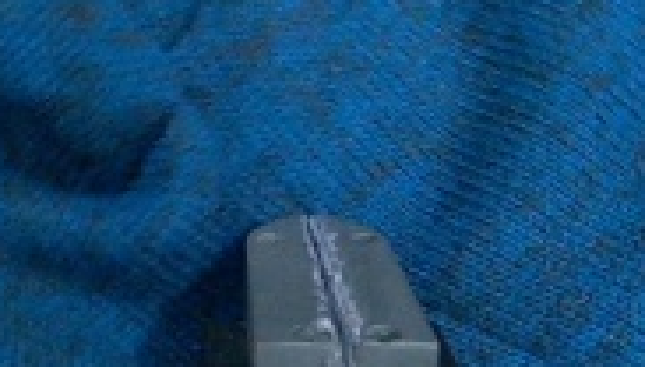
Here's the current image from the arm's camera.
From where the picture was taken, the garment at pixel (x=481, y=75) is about 13.7 cm away.
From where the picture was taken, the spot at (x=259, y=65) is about 12.9 cm away.
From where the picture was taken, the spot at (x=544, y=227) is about 12.8 cm away.
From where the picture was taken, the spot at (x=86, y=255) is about 9.6 cm away.
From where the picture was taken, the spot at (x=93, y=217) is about 9.8 cm away.
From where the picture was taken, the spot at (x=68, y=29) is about 10.4 cm away.
